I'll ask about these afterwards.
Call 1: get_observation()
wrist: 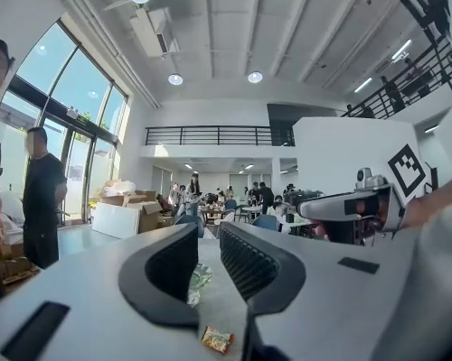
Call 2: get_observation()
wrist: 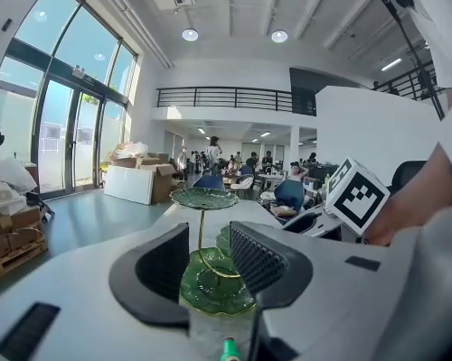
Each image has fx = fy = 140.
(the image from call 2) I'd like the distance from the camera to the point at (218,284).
approx. 0.3 m
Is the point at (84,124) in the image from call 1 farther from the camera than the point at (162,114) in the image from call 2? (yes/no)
no
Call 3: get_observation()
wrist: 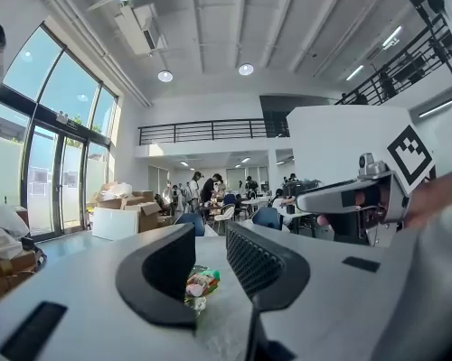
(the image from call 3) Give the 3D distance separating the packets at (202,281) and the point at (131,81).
approx. 5.0 m
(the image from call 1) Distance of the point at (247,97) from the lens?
approx. 4.8 m
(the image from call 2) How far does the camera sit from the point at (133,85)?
approx. 2.8 m
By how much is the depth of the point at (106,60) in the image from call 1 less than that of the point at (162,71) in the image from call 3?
1.3 m
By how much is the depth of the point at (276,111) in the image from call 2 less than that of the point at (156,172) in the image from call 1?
2.0 m
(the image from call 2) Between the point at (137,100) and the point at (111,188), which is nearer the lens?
the point at (111,188)
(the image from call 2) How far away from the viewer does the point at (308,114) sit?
approx. 4.2 m
